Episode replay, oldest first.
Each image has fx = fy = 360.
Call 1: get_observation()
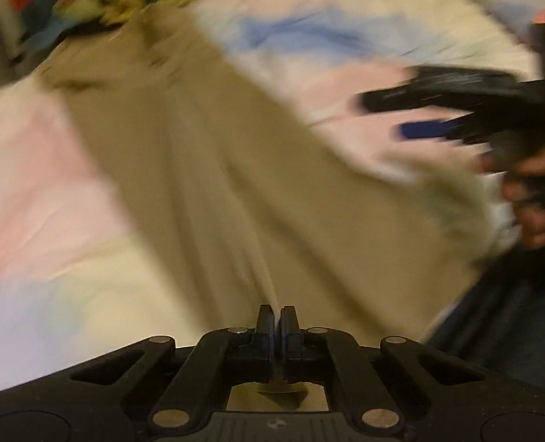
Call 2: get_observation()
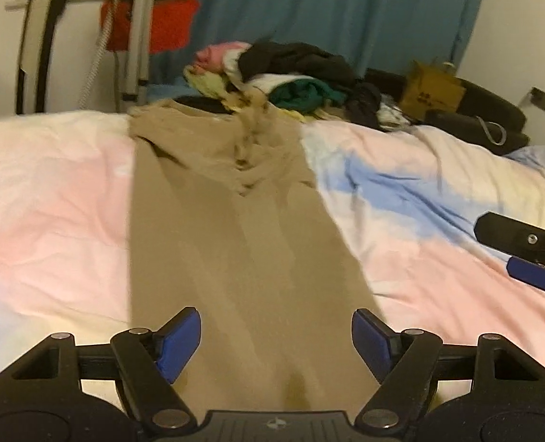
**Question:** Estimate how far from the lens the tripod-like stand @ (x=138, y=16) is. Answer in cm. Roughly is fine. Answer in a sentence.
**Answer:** The tripod-like stand @ (x=138, y=16) has a depth from the camera of 87cm.

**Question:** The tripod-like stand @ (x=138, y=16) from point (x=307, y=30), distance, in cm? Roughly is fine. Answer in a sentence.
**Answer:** The distance separating the tripod-like stand @ (x=138, y=16) and point (x=307, y=30) is roughly 86cm.

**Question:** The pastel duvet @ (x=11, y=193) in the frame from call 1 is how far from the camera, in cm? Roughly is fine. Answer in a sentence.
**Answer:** The camera sees the pastel duvet @ (x=11, y=193) in the frame from call 1 at a depth of 32cm.

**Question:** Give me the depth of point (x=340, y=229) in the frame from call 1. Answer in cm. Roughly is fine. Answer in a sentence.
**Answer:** From where the picture was taken, point (x=340, y=229) in the frame from call 1 is about 30cm away.

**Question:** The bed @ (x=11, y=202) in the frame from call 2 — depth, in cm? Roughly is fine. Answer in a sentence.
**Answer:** The distance between the lens and the bed @ (x=11, y=202) in the frame from call 2 is 32cm.

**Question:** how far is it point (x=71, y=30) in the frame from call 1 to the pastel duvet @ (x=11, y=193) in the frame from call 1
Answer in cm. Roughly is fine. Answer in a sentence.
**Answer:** From point (x=71, y=30) in the frame from call 1 to the pastel duvet @ (x=11, y=193) in the frame from call 1 it is 100cm.

